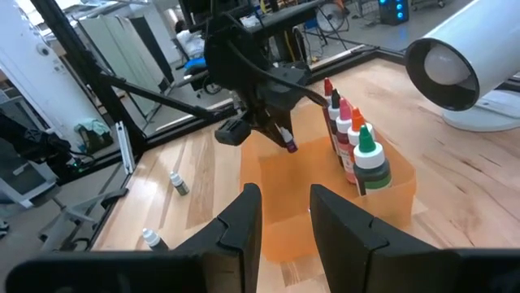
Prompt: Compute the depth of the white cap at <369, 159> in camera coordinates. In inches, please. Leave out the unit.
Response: 9.7

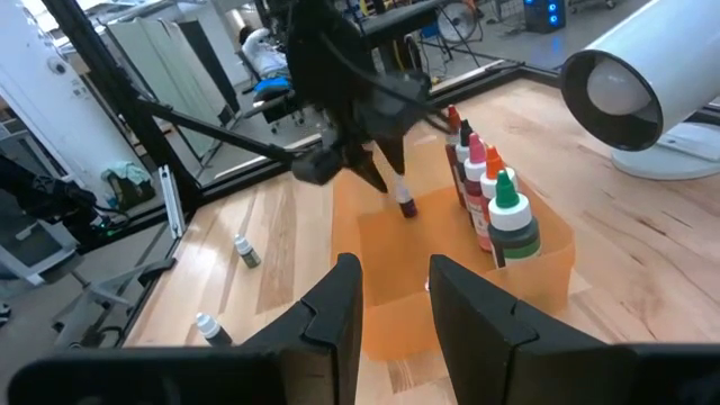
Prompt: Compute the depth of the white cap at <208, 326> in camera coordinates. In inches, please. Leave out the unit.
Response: 14.2

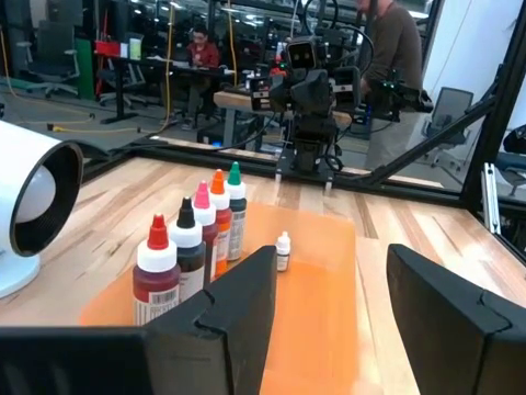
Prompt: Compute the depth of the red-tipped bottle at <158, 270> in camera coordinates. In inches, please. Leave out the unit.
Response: 10.2

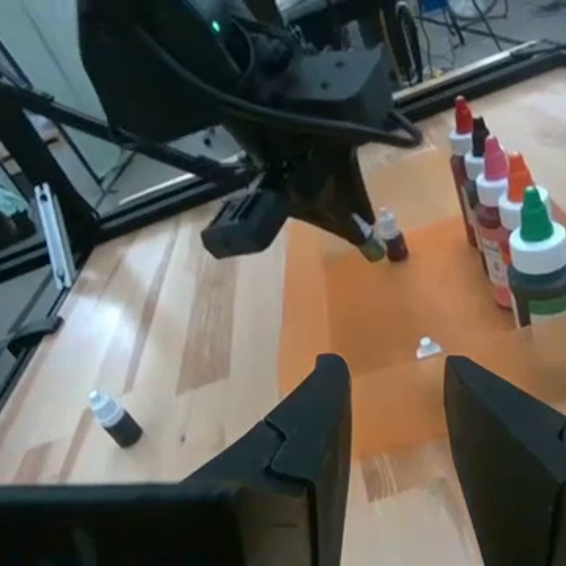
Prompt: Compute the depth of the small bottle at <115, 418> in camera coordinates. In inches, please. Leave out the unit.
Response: 14.0

